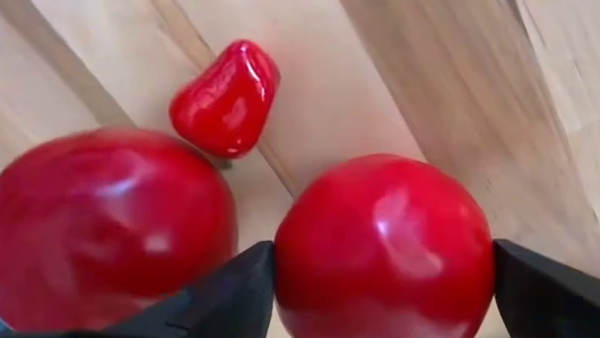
I need to line up with the tomato seen at (384, 256). How far sideways? Use centimetres.
=> The lateral offset of the tomato seen at (384, 256) from the gripper fingertips is 0.3 cm left.
Which way, up or down in the wrist camera picture, should the jaws move so they point straight at the tomato seen at (384, 256)?
=> To be aimed dead at the tomato seen at (384, 256), I should move in my camera view up.
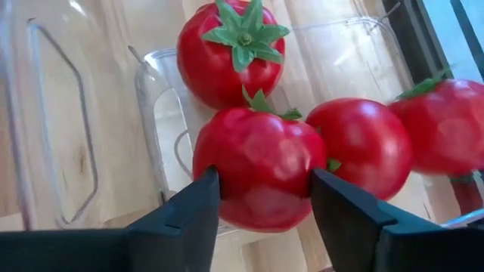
I need to line up with the tomato seen at (364, 133). How far sideways? Use centimetres.
=> The lateral offset of the tomato seen at (364, 133) from the gripper fingertips is 5.1 cm right.
Which way, up or down in the wrist camera picture, should the jaws move so they point straight at the tomato seen at (364, 133)?
=> To be aimed dead at the tomato seen at (364, 133), I should move in my camera view up.
